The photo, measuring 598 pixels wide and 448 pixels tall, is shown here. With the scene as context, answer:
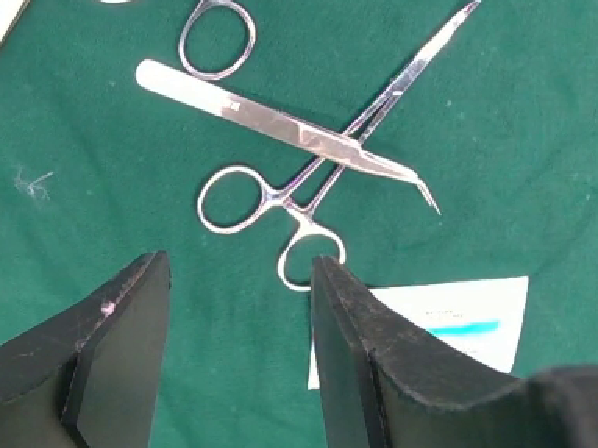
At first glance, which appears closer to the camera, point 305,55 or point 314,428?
point 305,55

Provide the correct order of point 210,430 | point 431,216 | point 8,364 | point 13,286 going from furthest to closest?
point 210,430 > point 431,216 > point 13,286 > point 8,364

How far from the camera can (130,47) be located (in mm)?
200

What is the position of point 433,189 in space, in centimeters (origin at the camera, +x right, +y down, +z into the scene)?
(5.2, -1.4, 24.1)

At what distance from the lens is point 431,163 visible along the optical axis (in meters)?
0.24

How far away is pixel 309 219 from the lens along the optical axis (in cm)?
23.7

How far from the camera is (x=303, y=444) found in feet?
0.92

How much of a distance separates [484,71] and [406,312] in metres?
0.10

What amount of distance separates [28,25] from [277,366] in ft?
0.54

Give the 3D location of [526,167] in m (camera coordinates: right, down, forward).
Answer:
(0.090, -0.022, 0.245)

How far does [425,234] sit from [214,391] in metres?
0.11

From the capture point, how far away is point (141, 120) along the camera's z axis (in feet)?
0.69

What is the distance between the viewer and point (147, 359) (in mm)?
116

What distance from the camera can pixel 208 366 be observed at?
0.836 ft

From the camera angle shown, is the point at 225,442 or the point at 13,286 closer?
the point at 13,286

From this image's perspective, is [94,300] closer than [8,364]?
No

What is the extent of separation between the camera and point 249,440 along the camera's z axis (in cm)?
27.4

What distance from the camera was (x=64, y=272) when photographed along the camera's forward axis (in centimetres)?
22.7

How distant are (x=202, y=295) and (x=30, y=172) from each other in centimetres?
8.0

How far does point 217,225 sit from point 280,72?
62mm

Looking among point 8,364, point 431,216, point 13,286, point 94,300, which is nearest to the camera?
point 8,364

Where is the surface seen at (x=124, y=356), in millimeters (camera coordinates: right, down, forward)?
(-28, 22, 99)

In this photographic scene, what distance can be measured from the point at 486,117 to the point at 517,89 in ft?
0.05
